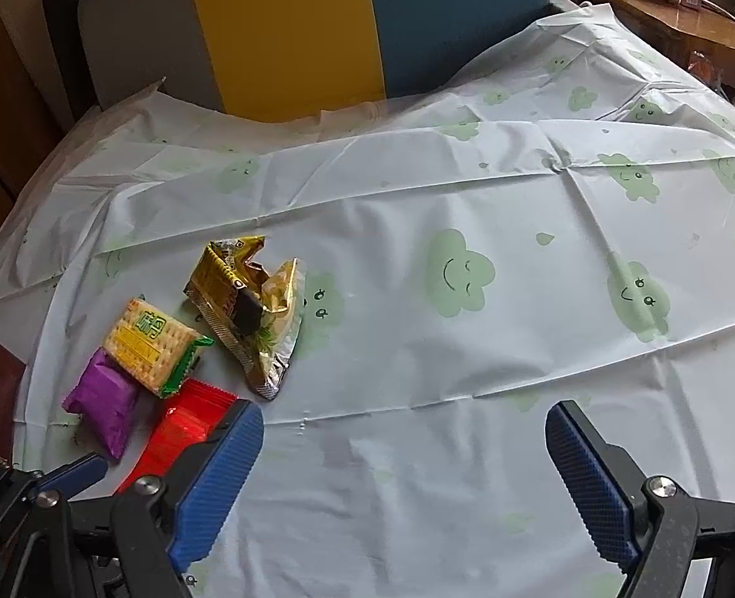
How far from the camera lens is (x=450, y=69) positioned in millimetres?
726

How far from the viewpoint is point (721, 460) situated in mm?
144

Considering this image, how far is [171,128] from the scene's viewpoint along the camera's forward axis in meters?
0.63

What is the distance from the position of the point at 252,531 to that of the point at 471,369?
0.15 m

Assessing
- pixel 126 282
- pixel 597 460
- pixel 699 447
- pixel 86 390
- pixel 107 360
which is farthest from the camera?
pixel 126 282

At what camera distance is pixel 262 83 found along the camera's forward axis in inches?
30.37

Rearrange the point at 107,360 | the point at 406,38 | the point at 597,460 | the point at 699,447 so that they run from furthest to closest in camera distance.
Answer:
the point at 406,38
the point at 107,360
the point at 699,447
the point at 597,460

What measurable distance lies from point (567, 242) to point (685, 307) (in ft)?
0.33

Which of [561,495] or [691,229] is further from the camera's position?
[691,229]

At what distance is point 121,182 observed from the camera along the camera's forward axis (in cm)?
44.5

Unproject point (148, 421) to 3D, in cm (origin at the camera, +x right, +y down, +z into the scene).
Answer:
(-15.3, 8.4, 23.2)

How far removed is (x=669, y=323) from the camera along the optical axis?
0.20 m

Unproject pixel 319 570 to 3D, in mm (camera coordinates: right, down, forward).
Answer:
(-28, 140, 168)

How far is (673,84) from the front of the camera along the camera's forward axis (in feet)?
1.20

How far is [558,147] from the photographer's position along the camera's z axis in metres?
0.30

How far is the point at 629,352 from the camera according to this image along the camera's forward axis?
19.8 centimetres

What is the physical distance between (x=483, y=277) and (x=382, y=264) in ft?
0.23

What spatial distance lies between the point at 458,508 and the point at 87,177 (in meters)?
0.61

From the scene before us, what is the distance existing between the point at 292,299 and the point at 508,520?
17.3 cm

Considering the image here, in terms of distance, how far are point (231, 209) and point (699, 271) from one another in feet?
1.27

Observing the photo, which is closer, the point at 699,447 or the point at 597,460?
the point at 597,460

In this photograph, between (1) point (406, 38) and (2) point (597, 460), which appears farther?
(1) point (406, 38)

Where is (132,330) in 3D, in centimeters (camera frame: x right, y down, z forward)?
(-17.3, 2.3, 25.1)
